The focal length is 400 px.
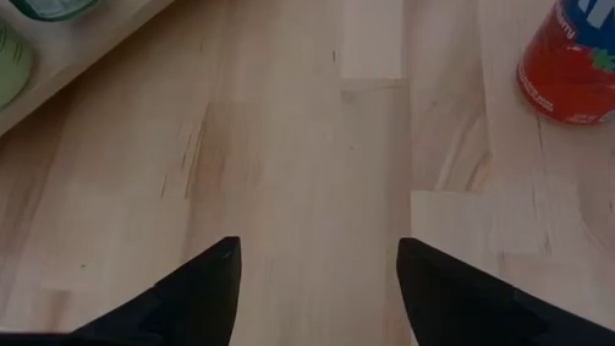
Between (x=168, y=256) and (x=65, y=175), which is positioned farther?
(x=65, y=175)

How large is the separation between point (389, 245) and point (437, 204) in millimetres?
37

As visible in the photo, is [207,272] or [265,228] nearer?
[207,272]

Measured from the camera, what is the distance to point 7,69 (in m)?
0.225

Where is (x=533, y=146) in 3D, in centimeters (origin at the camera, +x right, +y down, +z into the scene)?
(13.5, -1.6, 24.3)

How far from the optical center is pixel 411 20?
0.285 m

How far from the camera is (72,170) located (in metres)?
0.271

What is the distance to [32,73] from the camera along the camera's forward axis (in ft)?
0.814

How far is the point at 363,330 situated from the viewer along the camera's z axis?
0.704 ft

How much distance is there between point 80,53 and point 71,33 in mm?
19

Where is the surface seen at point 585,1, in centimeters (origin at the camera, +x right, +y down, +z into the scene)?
(12.2, -7.5, 18.3)

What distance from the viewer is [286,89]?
276mm

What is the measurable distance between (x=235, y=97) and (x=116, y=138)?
90 mm

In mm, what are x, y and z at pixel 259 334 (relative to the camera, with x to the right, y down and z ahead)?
(-27, 91, 219)

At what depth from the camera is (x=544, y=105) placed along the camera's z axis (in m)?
0.236

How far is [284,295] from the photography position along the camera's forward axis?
0.225 metres

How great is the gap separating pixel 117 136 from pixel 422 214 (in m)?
0.213

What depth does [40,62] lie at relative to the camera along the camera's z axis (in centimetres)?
25.2

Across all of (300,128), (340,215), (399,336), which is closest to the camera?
(399,336)

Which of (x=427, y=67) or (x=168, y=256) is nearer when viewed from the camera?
(x=168, y=256)

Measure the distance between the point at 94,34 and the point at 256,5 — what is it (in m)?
0.118

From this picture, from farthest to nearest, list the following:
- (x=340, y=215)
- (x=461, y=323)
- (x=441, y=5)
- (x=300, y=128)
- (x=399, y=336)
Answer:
(x=441, y=5), (x=300, y=128), (x=340, y=215), (x=399, y=336), (x=461, y=323)

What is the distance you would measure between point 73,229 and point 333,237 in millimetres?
172
